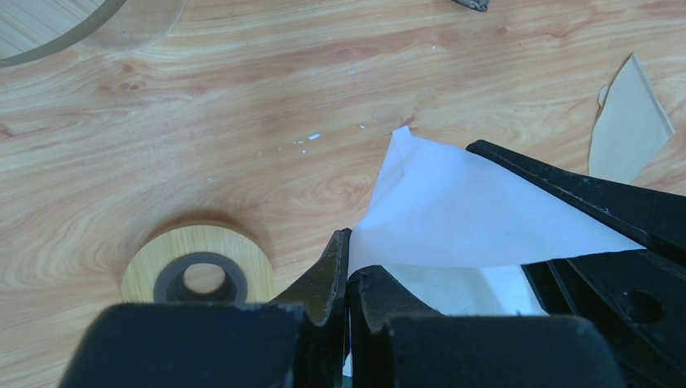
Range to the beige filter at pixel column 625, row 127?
~34.9 cm
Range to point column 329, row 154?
~27.3 cm
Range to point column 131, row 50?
~21.9 cm
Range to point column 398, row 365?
~3.0 cm
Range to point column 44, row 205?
~22.9 cm
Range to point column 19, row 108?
~21.2 cm
